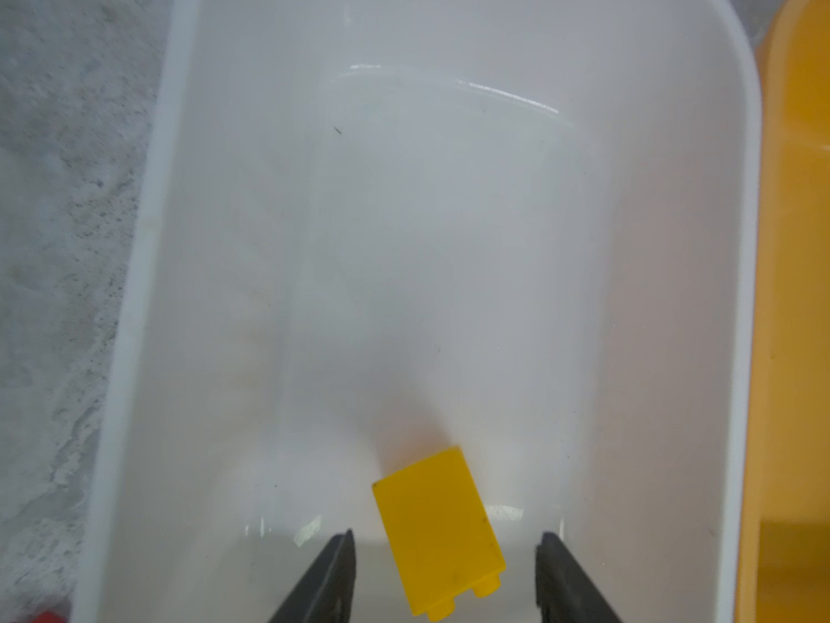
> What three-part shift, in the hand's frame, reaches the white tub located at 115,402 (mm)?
left 72, up 39, forward 7
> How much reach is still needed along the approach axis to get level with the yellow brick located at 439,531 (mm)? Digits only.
22
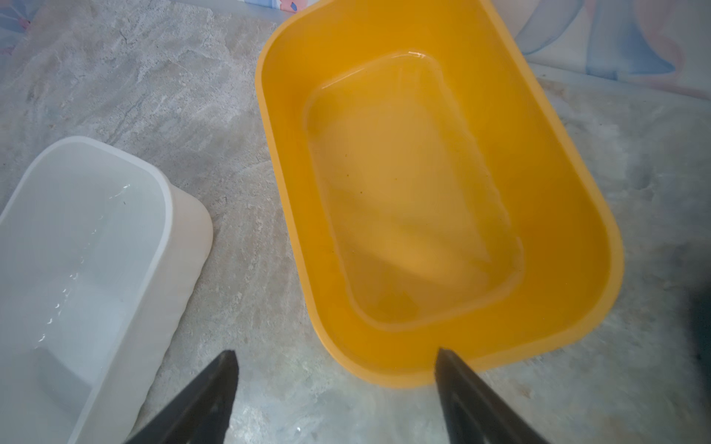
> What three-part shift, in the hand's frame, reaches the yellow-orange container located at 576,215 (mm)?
right 133, up 29, forward 60
